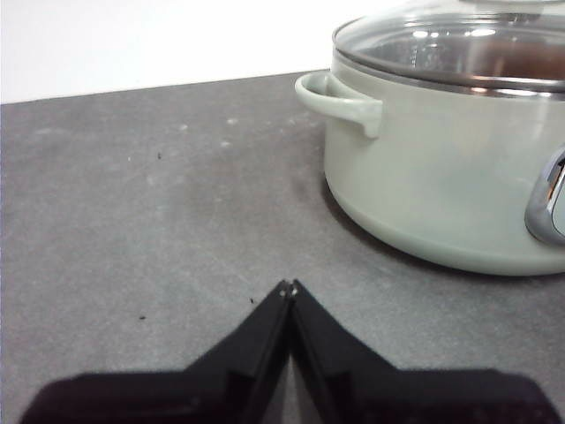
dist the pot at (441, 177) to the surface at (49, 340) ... 0.262 m.
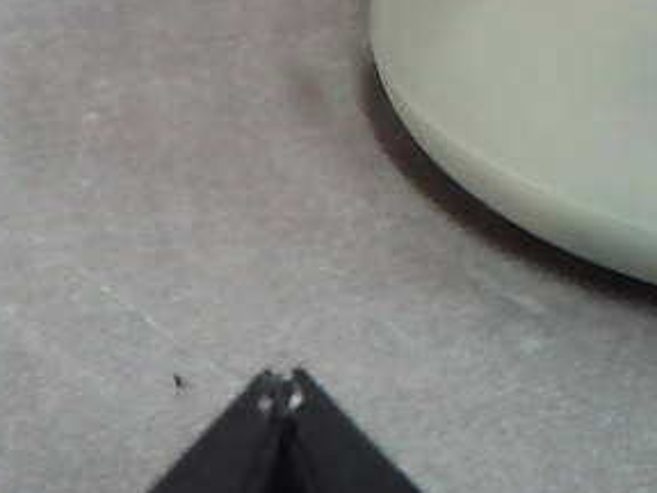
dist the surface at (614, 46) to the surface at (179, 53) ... 0.211 m.
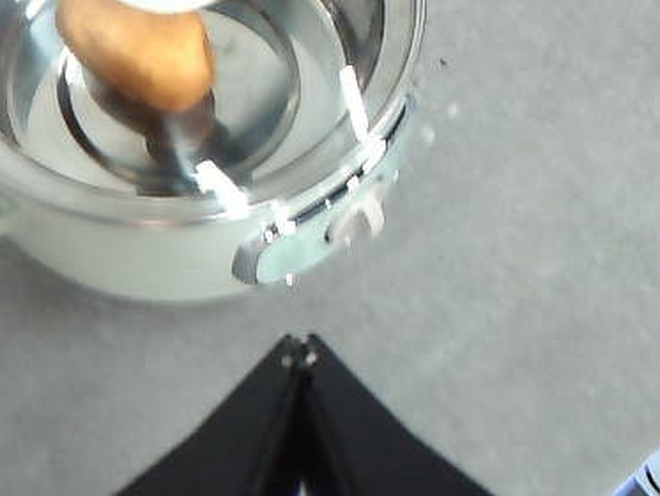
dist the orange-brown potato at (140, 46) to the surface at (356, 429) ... 0.321 m.
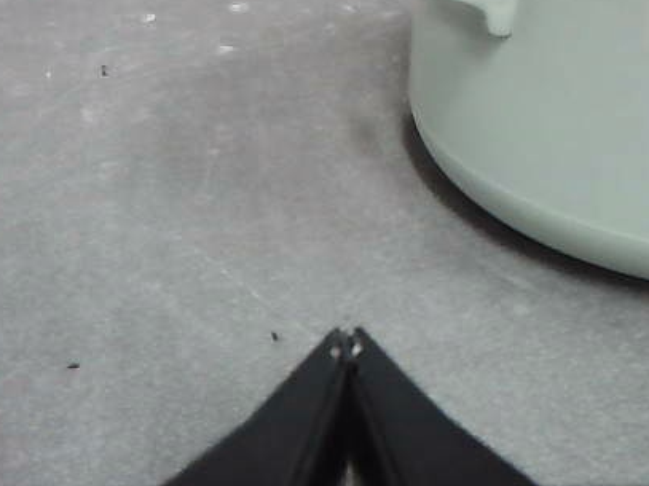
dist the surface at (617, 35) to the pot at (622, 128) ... 0.030 m.
